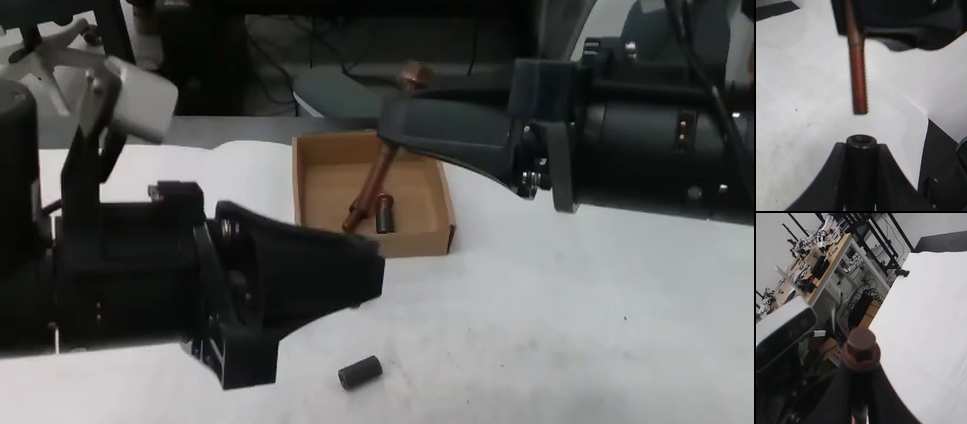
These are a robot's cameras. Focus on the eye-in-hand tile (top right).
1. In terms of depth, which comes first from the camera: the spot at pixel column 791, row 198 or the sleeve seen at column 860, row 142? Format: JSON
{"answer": "sleeve seen at column 860, row 142"}
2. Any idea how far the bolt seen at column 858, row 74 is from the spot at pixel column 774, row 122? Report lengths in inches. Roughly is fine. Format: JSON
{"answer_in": 12}
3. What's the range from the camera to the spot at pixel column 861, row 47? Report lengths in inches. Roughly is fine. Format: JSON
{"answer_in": 5}
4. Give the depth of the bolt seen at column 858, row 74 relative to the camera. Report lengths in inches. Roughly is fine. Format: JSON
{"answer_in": 5}
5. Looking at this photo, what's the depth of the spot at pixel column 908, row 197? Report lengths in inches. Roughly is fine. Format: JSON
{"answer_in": 3}
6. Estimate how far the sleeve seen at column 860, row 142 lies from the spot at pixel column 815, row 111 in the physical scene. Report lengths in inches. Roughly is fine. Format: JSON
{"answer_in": 14}
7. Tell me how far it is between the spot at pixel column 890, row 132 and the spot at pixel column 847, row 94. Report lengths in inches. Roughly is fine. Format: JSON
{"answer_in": 6}
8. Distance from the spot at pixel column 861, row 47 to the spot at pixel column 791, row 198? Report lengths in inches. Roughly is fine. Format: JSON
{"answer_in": 11}
